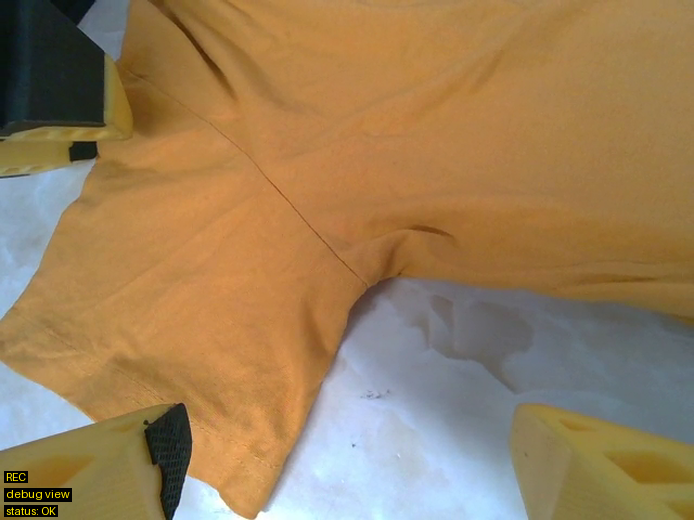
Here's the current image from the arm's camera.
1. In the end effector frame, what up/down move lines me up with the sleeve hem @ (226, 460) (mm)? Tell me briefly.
78mm down in the wrist view.
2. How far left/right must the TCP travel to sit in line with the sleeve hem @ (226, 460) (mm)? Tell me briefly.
Looks like 51mm left.
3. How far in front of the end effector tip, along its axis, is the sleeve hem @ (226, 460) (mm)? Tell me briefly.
Around 55mm to go.
